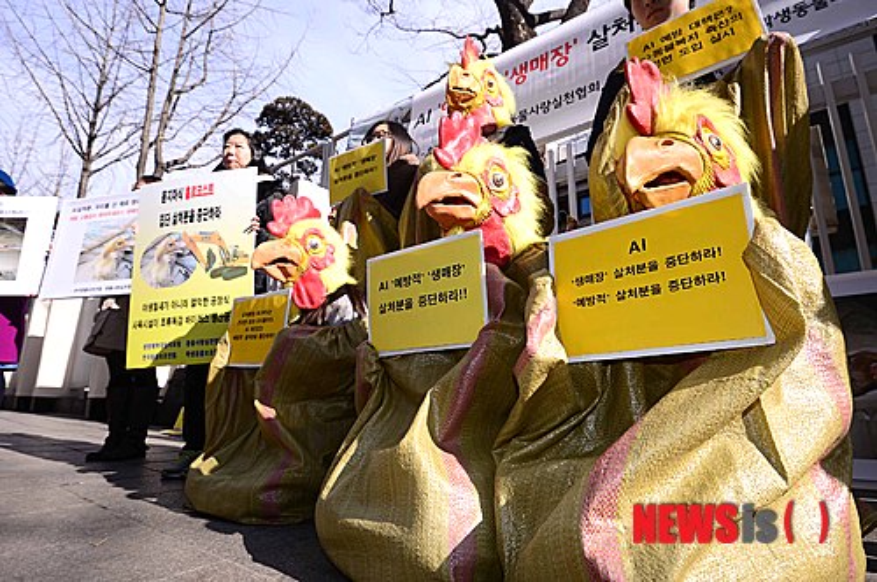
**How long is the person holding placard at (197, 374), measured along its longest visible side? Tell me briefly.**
About 1.47 meters, I think.

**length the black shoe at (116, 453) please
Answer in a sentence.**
I'd guess 0.28 meters.

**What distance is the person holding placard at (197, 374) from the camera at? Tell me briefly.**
3.11 meters, roughly.

